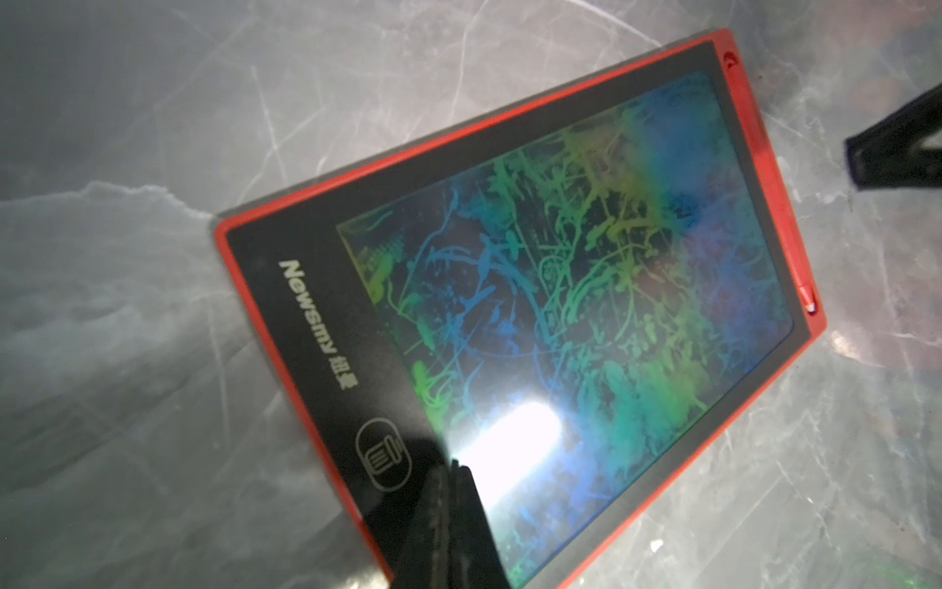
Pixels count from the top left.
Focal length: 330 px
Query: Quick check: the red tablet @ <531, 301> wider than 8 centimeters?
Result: yes
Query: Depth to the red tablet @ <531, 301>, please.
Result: 110 millimeters
